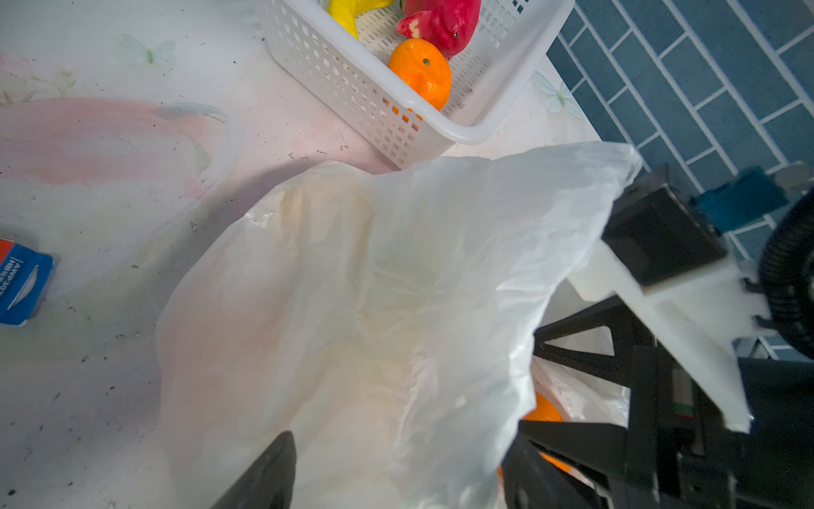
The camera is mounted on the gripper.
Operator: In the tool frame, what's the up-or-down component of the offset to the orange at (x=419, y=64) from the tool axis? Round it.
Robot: 13 cm up
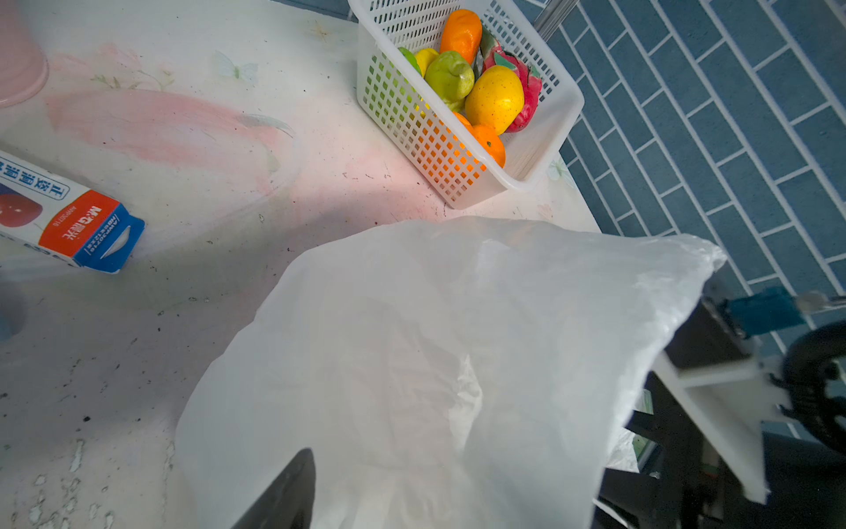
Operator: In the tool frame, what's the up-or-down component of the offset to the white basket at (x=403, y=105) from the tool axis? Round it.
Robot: 10 cm up
